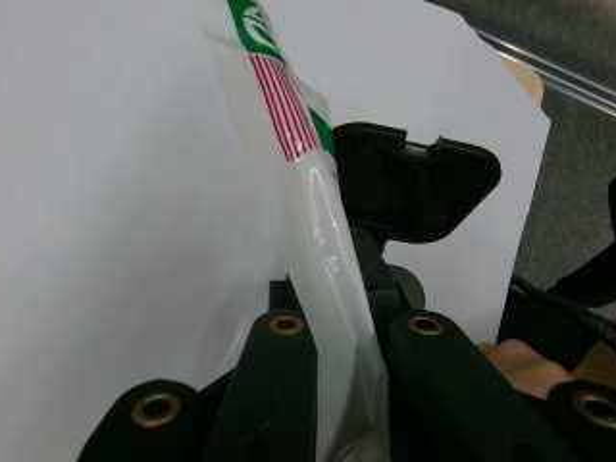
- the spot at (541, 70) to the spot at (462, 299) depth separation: 910 millimetres
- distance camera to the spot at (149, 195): 303 millimetres
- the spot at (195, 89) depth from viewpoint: 333 millimetres
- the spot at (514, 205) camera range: 340 millimetres
